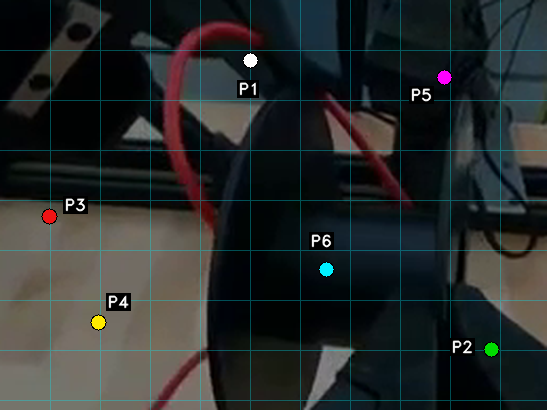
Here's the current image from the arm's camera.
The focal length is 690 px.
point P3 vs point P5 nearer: Point P5.
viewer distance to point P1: 6 inches.
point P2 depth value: 3 inches.
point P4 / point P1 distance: 14 inches.
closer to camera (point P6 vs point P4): Point P6.
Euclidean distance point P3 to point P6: 19 inches.
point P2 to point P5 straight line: 15 inches.
